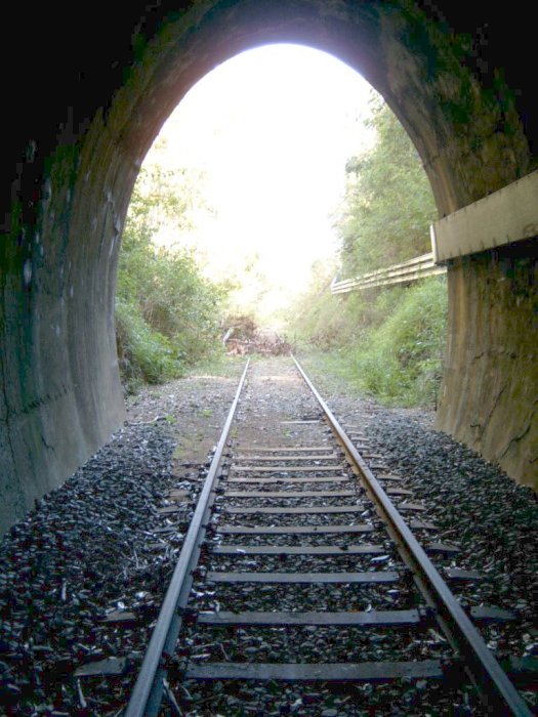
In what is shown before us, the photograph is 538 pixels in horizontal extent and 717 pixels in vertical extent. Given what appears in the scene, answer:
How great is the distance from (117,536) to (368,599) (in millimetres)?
1912

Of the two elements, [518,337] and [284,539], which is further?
[518,337]

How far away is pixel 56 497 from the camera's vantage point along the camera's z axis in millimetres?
5344

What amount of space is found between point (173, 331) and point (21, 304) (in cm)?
1307

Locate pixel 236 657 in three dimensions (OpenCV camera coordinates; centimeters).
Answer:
(-16, 142, 305)

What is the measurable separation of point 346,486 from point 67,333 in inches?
124

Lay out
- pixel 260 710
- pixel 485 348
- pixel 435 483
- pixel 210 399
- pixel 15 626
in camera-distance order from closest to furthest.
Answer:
pixel 260 710 → pixel 15 626 → pixel 435 483 → pixel 485 348 → pixel 210 399

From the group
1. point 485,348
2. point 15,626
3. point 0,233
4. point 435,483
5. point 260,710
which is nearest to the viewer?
point 260,710

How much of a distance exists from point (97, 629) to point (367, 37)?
6.59 metres

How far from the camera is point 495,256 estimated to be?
21.0ft

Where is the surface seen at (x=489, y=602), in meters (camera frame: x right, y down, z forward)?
(1.23, 1.37, 3.58)

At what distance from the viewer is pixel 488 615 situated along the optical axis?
338cm

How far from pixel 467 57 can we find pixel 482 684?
5.21 m

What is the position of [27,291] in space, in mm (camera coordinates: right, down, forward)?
(-1917, -532, 5074)

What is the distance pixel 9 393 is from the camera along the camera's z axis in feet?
15.7

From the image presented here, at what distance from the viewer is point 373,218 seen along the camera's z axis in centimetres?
1694

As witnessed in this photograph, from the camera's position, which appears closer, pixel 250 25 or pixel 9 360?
pixel 9 360

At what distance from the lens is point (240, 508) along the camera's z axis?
529 cm

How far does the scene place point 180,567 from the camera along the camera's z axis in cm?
387

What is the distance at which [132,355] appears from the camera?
1320 cm

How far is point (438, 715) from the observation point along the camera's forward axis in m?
2.59

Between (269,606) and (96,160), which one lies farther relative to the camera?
(96,160)

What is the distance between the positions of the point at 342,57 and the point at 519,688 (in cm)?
759
